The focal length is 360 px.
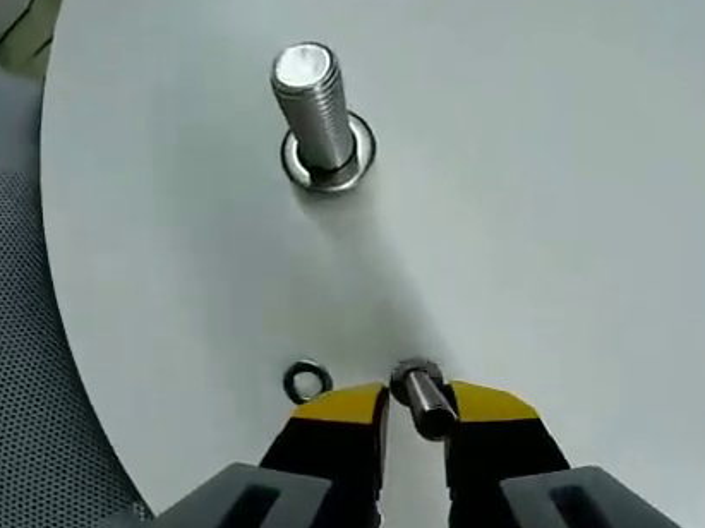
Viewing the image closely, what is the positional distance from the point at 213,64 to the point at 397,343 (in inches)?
6.74

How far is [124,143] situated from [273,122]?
9.2cm

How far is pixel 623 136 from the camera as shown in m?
0.143

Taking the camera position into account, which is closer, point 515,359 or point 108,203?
point 515,359

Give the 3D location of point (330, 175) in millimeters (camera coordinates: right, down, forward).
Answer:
(-9, -33, 134)

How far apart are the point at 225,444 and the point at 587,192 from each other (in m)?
0.199

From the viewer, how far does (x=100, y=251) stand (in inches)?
6.18

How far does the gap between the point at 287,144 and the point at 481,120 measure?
0.088m

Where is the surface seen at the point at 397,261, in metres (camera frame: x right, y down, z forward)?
(0.018, -0.001, 0.144)

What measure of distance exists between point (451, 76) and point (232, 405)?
0.596 feet

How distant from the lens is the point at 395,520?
5.02 inches

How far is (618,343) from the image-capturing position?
0.129 m

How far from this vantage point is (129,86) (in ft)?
0.565

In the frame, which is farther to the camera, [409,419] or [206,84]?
[206,84]

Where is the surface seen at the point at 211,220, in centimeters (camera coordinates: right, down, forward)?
(-6.3, -1.8, 15.3)

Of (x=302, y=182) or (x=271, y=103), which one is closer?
(x=302, y=182)

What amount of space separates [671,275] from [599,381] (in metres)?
0.069

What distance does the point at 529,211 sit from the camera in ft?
0.466

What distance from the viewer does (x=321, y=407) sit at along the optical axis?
0.316ft

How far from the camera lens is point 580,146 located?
144 millimetres

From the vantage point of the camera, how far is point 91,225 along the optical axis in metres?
0.160
